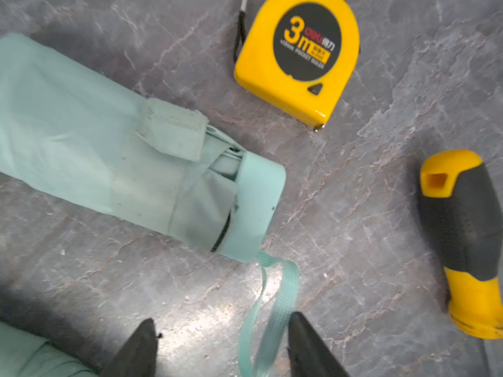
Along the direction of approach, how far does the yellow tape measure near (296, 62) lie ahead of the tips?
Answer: Around 3.1 inches forward.
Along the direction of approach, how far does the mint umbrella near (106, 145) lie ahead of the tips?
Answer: Around 1.9 inches forward.
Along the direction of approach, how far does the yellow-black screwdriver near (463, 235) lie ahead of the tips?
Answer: Around 1.9 inches forward.
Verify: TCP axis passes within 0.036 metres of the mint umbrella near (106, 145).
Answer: no
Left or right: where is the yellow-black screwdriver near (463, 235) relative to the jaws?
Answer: For the yellow-black screwdriver near (463, 235), it's right.
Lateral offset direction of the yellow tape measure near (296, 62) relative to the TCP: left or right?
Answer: Looks like right.
